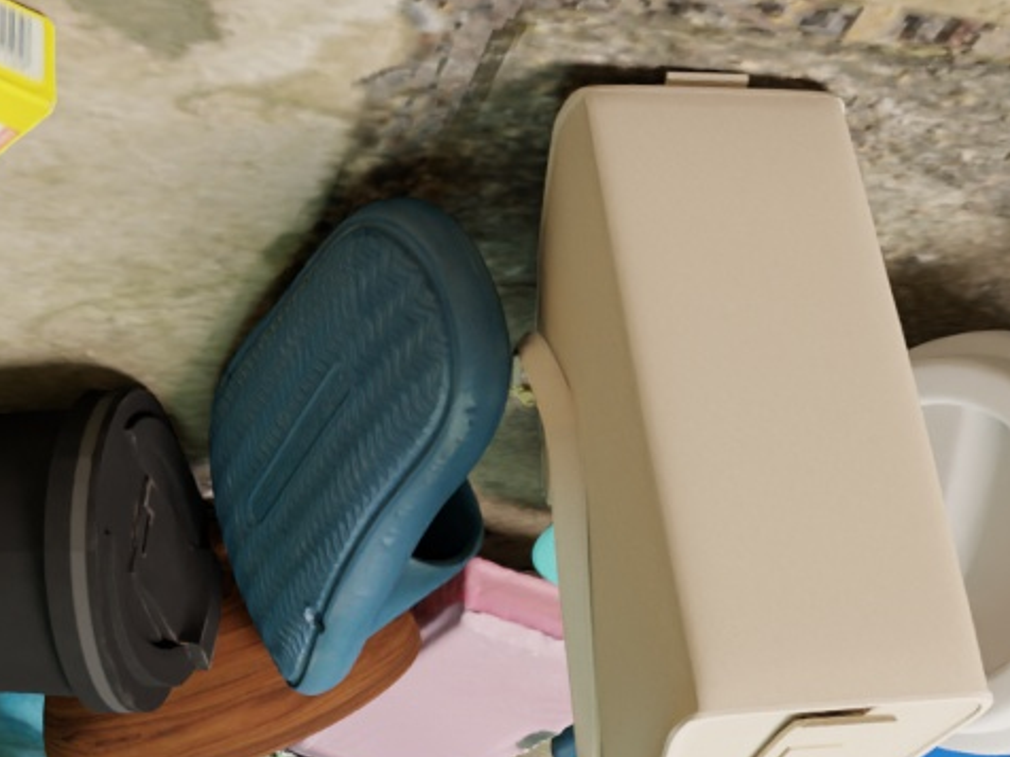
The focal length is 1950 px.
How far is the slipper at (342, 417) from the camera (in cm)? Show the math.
Opposite edges: (349, 216), (349, 674)
Physical size across the line of sight ≈ 14.2 cm
Size in the image = 674 − 216 = 458 px
Distance = focal length × physical size / size in the image = 1950 × 14.2 / 458 = 60.5 cm
